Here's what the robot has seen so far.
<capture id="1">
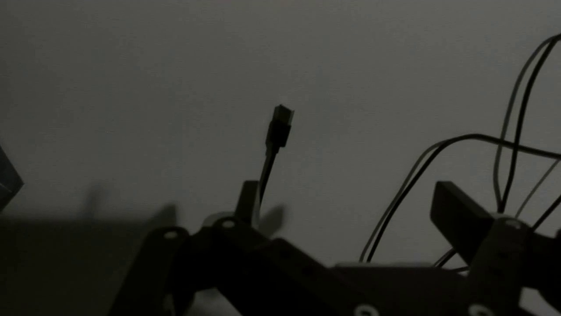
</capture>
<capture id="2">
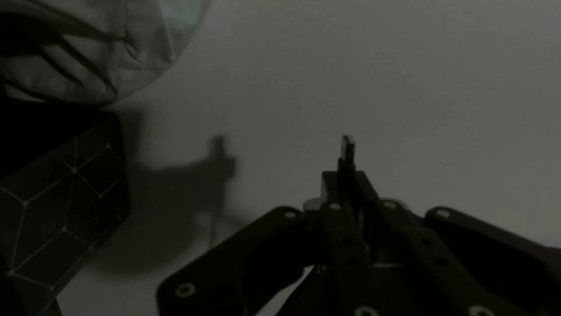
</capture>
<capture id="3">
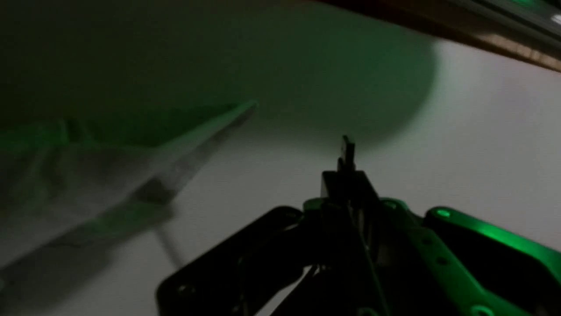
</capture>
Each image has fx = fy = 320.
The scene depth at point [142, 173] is 8.0 inches.
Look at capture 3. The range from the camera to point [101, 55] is 7.9 inches.
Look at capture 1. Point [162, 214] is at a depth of 10.6 inches.
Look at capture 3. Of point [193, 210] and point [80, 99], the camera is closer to point [80, 99].
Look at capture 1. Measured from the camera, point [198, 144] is 9.6 inches away.
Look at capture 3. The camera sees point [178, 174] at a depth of 8.8 inches.
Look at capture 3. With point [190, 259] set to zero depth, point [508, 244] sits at -5.4 inches.
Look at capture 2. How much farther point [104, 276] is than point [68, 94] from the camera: 5.1 inches.
